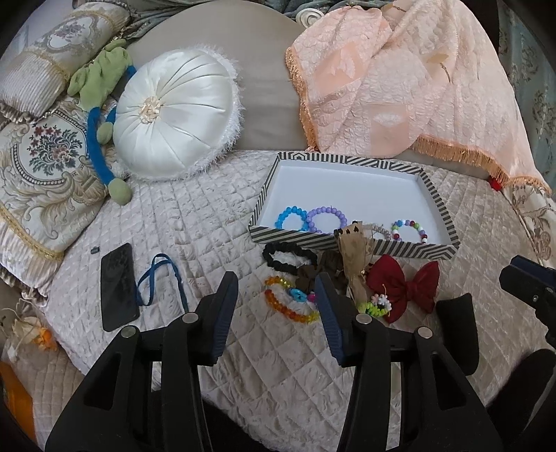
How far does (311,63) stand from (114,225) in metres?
0.614

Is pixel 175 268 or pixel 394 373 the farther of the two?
pixel 175 268

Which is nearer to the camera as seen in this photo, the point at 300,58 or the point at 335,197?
the point at 335,197

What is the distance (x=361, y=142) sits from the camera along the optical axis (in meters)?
0.479

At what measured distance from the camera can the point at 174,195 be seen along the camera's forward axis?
0.436 m

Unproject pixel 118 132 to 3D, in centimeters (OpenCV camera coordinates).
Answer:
(-43.3, -26.3, 43.1)

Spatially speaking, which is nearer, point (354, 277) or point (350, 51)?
point (354, 277)

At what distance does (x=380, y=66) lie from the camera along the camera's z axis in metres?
0.376

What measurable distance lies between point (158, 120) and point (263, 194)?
33.4 centimetres

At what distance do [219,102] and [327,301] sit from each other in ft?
1.561

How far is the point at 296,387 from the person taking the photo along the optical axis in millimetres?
180

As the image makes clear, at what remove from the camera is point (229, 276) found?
110mm

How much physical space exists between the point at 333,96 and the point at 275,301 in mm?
453

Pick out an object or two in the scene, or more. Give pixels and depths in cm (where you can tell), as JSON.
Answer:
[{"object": "black scrunchie", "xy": [288, 255], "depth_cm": 30.4}, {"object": "blue cord", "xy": [152, 281]}, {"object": "quilted cream bedspread", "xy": [173, 223], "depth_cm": 36.7}, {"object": "orange bead bracelet", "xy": [288, 301]}, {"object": "round white cushion", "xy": [174, 112], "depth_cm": 40.2}, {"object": "blue bead bracelet", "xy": [290, 218]}]

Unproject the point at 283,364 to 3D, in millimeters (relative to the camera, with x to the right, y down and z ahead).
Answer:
(9, 146, 197)

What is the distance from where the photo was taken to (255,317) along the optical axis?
23.9 centimetres

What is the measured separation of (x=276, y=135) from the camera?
567mm

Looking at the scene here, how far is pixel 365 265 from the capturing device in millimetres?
211
